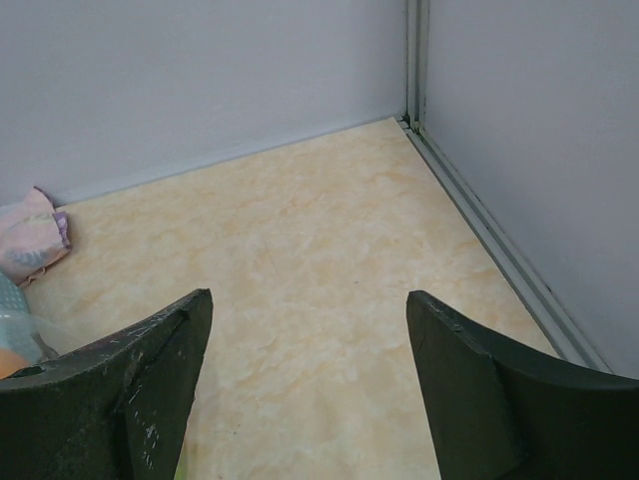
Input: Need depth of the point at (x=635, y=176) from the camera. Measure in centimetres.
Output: The point at (x=635, y=176) sits about 32.7 centimeters away.
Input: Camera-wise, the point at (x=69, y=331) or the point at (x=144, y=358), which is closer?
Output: It's the point at (x=144, y=358).
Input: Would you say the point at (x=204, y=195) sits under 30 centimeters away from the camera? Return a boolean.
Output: false
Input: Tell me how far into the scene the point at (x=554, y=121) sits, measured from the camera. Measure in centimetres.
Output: I'd estimate 40.4 centimeters.
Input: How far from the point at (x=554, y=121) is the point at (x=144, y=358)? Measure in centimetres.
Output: Straight line: 45.1 centimeters.
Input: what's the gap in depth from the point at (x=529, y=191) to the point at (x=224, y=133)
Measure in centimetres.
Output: Approximately 25.1 centimeters.
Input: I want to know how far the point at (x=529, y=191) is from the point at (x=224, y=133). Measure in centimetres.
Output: Roughly 52.4 centimeters in a straight line.
